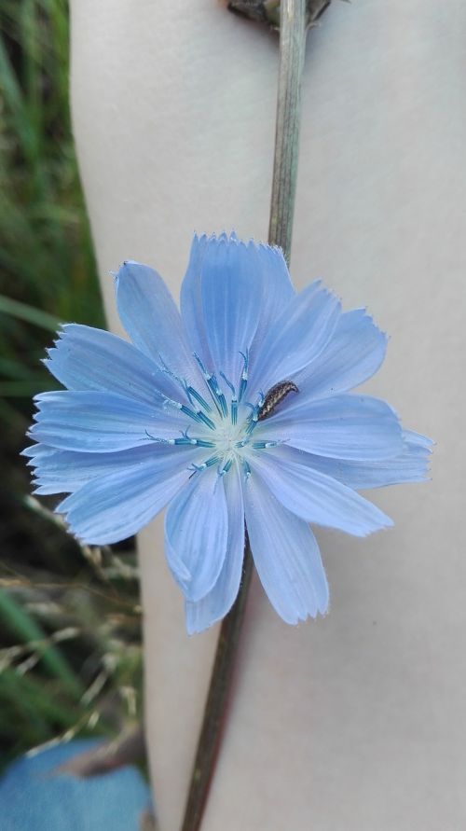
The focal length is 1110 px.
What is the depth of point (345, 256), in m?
0.12
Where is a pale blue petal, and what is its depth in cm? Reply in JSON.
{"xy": [97, 463], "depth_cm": 10.4}
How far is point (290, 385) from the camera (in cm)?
10.3
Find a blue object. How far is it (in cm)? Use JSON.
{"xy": [223, 427], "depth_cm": 10.7}
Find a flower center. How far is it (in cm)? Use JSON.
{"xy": [224, 419], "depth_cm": 10.8}
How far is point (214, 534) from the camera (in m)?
0.10
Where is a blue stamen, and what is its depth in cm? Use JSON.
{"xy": [212, 386], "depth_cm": 10.7}
